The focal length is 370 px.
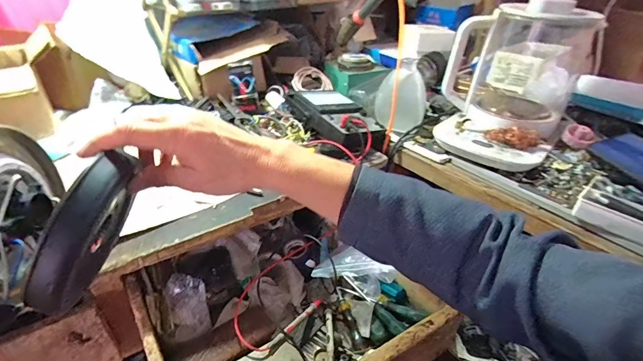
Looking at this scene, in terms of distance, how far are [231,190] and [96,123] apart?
519mm

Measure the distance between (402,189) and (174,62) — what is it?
69.8 centimetres

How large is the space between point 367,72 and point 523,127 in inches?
13.06

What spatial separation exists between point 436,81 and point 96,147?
69.2 centimetres

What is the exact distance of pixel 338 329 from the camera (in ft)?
1.973

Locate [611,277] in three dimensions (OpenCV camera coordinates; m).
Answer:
(0.203, 0.069, 0.275)

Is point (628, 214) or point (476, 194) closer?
point (628, 214)

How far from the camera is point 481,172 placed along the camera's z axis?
0.601 m

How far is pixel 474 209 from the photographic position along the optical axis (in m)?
0.361

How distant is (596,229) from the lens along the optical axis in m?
0.483

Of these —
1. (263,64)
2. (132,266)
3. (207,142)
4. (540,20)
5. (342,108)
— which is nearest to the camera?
(207,142)

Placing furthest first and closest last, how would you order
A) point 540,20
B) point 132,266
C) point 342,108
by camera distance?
point 342,108, point 540,20, point 132,266

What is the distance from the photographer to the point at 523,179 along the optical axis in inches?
22.61

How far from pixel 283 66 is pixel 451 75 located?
1.358 ft

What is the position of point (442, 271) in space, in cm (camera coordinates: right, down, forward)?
(11.2, 8.5, 35.0)

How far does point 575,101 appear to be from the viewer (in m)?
0.671

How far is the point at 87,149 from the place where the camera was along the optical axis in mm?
297

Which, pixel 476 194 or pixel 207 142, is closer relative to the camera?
pixel 207 142

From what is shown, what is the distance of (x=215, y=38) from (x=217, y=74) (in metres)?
0.109

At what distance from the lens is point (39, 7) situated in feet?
2.482

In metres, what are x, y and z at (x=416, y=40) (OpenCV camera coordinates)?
(0.209, -0.312, 0.854)

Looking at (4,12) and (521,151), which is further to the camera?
(4,12)

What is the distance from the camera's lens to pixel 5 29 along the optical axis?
701 millimetres
